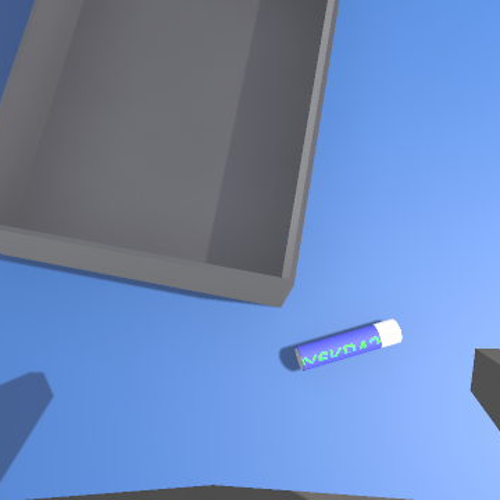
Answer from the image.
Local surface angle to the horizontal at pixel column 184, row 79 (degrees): 0
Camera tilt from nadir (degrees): 17
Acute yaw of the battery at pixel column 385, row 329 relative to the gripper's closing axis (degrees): 16
